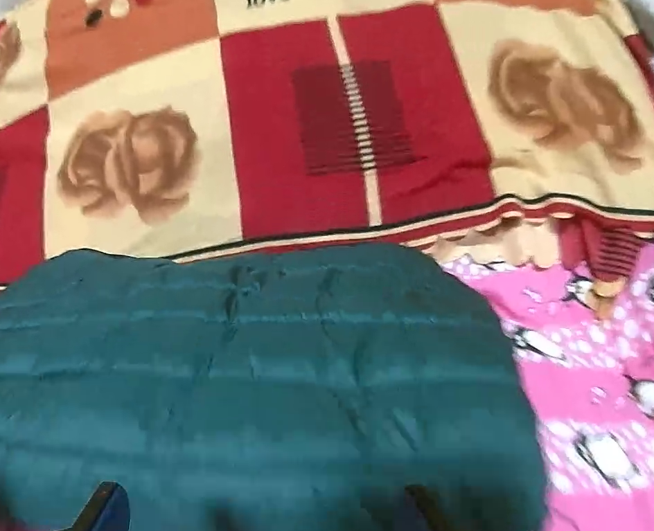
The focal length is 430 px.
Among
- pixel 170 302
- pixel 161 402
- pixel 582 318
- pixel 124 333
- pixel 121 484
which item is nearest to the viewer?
pixel 121 484

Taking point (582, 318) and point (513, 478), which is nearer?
point (513, 478)

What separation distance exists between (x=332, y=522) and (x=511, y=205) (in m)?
0.376

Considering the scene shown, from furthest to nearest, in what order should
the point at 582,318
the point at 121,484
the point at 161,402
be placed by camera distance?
the point at 582,318
the point at 161,402
the point at 121,484

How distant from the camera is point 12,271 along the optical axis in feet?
1.527

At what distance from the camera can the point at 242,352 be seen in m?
0.206

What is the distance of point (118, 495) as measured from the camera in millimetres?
84

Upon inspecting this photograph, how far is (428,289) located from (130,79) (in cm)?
45.4

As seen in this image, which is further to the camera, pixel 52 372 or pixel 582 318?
pixel 582 318

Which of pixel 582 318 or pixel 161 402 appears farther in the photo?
pixel 582 318

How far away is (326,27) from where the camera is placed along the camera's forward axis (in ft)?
1.526

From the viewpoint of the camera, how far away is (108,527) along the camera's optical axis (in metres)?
0.075

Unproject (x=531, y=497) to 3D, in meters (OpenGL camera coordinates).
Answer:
(0.099, -0.096, -0.159)

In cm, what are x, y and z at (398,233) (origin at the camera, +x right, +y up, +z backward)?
(7.5, 3.6, -45.1)

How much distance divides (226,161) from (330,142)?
11.5cm

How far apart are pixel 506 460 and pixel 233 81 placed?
0.466m

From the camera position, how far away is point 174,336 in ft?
0.710

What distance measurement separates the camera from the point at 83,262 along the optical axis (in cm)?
37.7

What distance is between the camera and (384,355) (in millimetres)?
207

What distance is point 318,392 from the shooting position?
18.6cm

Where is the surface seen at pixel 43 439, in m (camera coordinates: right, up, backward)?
(-0.138, -0.079, -0.163)

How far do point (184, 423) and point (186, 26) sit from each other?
1.657 feet

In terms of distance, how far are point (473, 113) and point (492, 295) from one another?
0.202 meters
